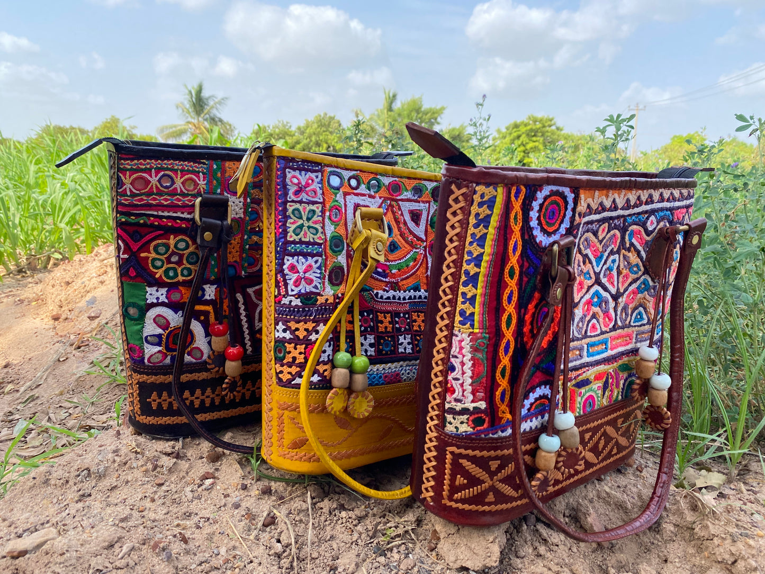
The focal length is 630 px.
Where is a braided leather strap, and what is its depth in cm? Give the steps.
Pixel: (673, 407)
Opposite edges: (570, 536), (703, 219)
Size in pixels = √((703 − 570)² + (536 − 219)²) = 344 px
Real size ≈ 34.7 cm
Distance = focal length × real size ÷ size in pixels = 630 × 34.7 ÷ 344 = 63.5 cm
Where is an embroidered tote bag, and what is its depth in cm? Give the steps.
Pixel: (548, 335)
Opposite edges: (505, 519), (585, 173)
Size in pixels = √((585 − 505)² + (519 − 173)²) = 355 px
Real size ≈ 31.8 cm
Distance = focal length × real size ÷ size in pixels = 630 × 31.8 ÷ 355 = 56.4 cm
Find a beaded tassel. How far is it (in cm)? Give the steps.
Pixel: (218, 347)
Opposite edges: (216, 374), (219, 323)
Size in pixels = √((219 − 216)² + (374 − 323)²) = 51 px
Real size ≈ 5.8 cm
Distance = focal length × real size ÷ size in pixels = 630 × 5.8 ÷ 51 = 71.6 cm
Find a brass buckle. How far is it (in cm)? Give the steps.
Pixel: (371, 228)
Opposite edges: (362, 206), (381, 261)
Size in pixels = √((381 − 362)² + (261 − 206)²) = 58 px
Real size ≈ 5.7 cm
Distance = focal length × real size ÷ size in pixels = 630 × 5.7 ÷ 58 = 61.9 cm
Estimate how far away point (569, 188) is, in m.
0.534
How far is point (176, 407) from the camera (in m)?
0.734
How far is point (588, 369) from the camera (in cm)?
60.5
